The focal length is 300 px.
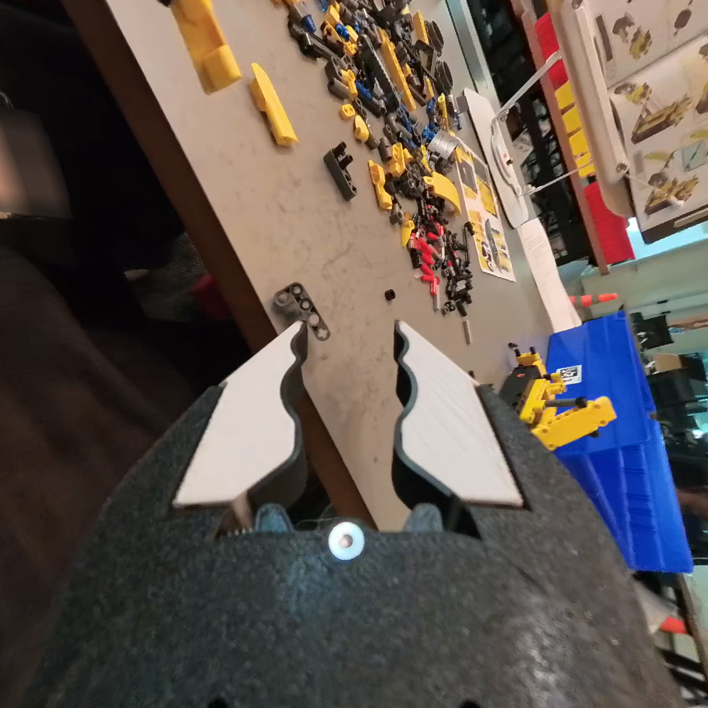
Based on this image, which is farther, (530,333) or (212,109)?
(530,333)

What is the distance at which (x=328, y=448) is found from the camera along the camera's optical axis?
16.1 centimetres

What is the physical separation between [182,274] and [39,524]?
2.618 feet

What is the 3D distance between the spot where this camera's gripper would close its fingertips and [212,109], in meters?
0.125

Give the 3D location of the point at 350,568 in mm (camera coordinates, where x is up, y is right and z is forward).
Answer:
(-36, -1, 50)

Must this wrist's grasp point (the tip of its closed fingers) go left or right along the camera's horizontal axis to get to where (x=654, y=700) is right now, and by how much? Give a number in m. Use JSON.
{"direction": "right", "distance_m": 0.040}

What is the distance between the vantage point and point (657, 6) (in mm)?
326

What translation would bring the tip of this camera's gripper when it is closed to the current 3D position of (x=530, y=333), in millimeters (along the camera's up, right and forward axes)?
(16, 267, 295)

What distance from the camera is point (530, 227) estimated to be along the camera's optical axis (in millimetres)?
591

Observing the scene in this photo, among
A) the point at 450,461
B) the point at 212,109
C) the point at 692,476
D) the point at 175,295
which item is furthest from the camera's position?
the point at 692,476

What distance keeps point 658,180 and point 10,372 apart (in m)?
0.653

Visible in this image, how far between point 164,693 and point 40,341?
21.6 cm

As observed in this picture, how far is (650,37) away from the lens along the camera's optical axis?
335 millimetres

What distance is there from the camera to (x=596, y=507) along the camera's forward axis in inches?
13.51

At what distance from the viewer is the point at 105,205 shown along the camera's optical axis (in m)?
0.234

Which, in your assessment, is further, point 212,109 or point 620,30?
point 620,30

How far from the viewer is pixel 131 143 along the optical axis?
0.736ft

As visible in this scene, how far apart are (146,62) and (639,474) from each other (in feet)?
2.212

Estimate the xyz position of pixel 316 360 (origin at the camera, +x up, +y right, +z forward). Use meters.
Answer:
(-0.004, -0.020, 0.159)

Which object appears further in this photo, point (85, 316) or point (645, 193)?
point (645, 193)

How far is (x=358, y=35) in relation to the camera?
255mm

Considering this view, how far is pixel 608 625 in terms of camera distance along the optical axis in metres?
0.046

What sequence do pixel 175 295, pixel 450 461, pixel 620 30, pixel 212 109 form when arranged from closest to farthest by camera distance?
pixel 450 461 → pixel 212 109 → pixel 620 30 → pixel 175 295

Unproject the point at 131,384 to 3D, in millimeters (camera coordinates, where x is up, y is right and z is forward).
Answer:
(-20, -147, 195)

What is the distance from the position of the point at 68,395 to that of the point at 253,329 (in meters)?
0.124

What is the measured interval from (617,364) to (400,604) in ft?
1.556

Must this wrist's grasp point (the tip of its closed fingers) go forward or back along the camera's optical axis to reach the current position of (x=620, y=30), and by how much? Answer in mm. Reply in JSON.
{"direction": "forward", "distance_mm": 185}
